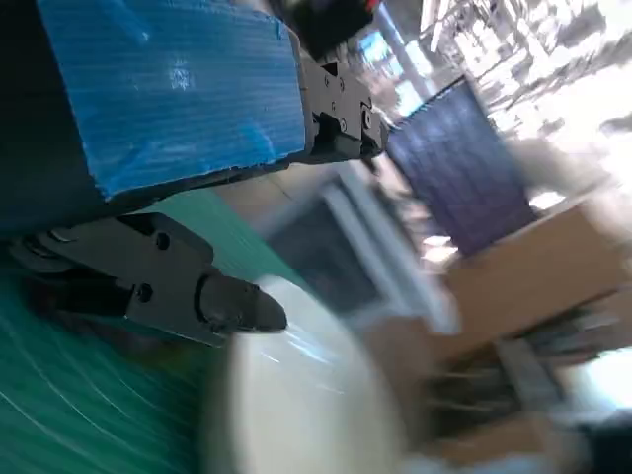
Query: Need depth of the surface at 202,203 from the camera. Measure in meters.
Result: about 0.442 m
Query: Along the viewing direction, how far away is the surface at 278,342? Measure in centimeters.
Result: about 41.1 cm
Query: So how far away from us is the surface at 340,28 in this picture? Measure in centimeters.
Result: about 240.1 cm
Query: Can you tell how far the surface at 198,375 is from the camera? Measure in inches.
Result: about 11.6 in
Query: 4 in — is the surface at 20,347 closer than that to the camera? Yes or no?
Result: no
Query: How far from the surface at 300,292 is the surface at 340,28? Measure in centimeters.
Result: about 242.6 cm
